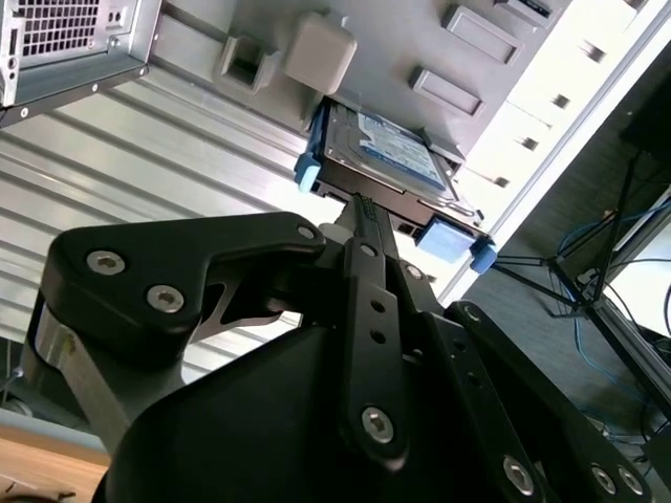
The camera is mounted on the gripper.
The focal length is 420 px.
Question: Check whether the distance from the camera to the surface at column 19, row 277 is below 240 mm.
A. No
B. Yes
Answer: A

Question: Could you estimate how far the surface at column 412, row 290 is from the camera?
A. 113 mm
B. 60 mm
C. 16 mm
D. 31 mm
Answer: A

Question: Depth to the surface at column 39, row 220, please.
A. 1950 mm
B. 680 mm
C. 1151 mm
D. 401 mm
Answer: D

Question: For this photo, is the surface at column 620, row 28 or the surface at column 625, row 133 closer to the camera?
A. the surface at column 620, row 28
B. the surface at column 625, row 133
Answer: A

Question: What distance separates the surface at column 634, row 128 from the camera?
A. 1128 mm
B. 637 mm
Answer: A

Question: camera to the surface at column 451, row 332 distance pls
A. 96 mm
B. 51 mm
Answer: A

Question: how far the surface at column 620, row 28 from the surface at column 412, row 290
A. 206 mm
B. 829 mm
C. 522 mm
D. 328 mm
Answer: D

